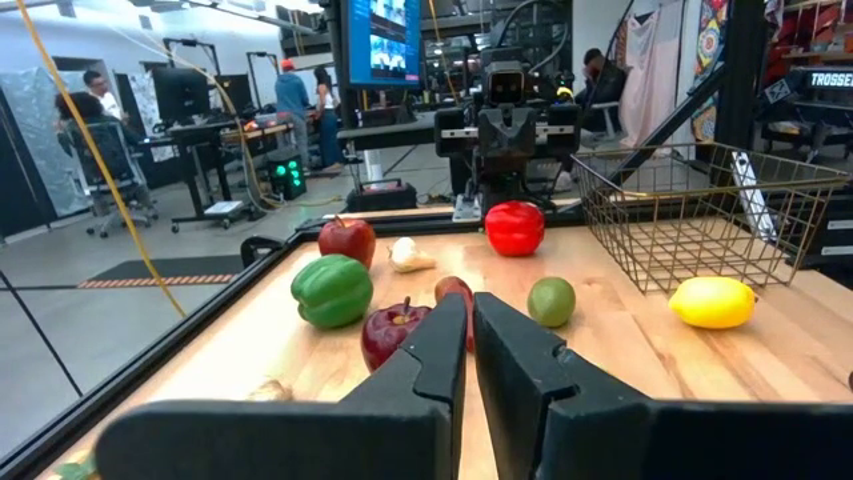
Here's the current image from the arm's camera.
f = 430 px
* **L/R offset from the fingertips to the yellow lemon at (712, 302):** Right by 10.0 in.
* **the yellow lemon at (712, 302) approach depth from the jaw tips:** 10.4 in.
* **forward gap from the gripper tips along the gripper's axis to the small green fruit at (549, 299):** 11.7 in.
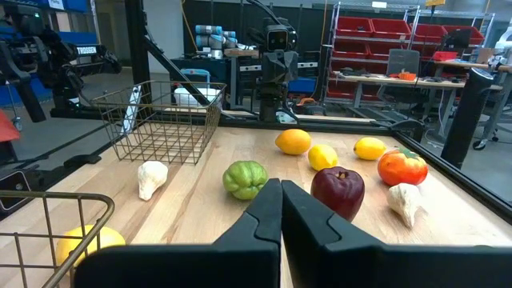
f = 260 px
* **L/R offset from the fingertips to the green pepper at (244, 177):** Left by 1.3 in.
* **the tomato-like orange fruit at (402, 167) approach depth from the jaw tips:** 12.3 in.
* **forward gap from the gripper tips along the gripper's axis to the dark red apple at (338, 183):** 7.8 in.
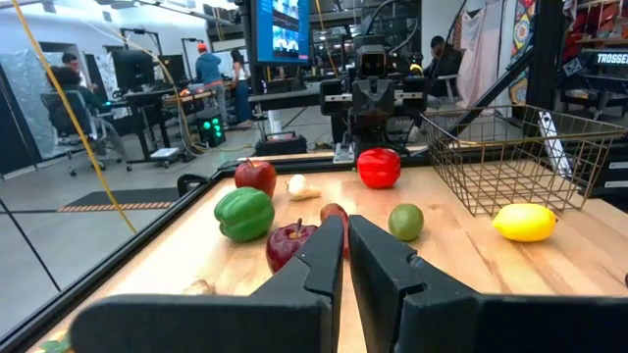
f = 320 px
* **L/R offset from the fingertips to the yellow lemon at (524, 222):** Right by 10.1 in.
* **the small green fruit at (404, 219) approach depth from the jaw tips:** 11.8 in.
* **forward gap from the gripper tips along the gripper's axis to the yellow lemon at (524, 222):** 10.5 in.
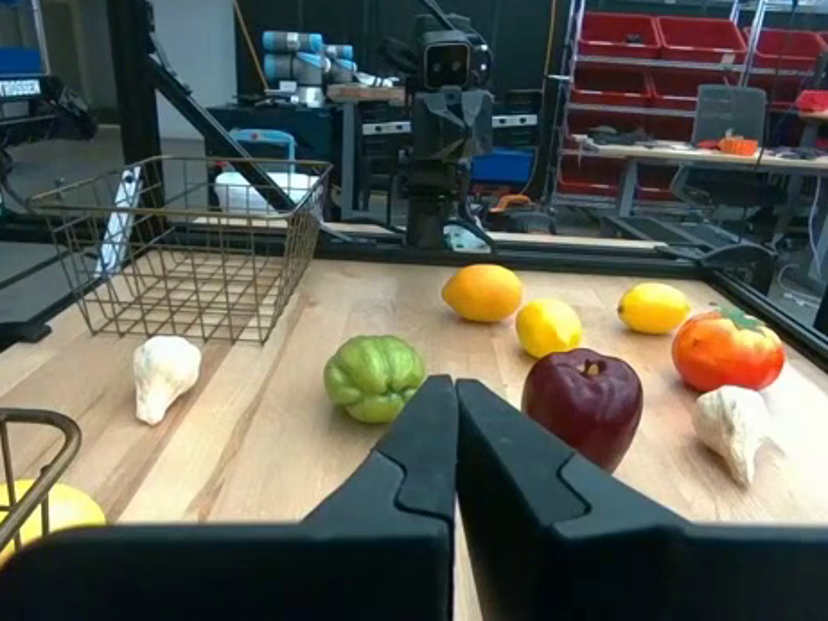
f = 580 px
* **L/R offset from the fingertips to the dark red apple at (584, 386):** Right by 3.6 in.
* **the tomato-like orange fruit at (728, 350) approach depth from the jaw tips:** 12.3 in.
* **forward gap from the gripper tips along the gripper's axis to the green pepper at (372, 372):** 9.8 in.
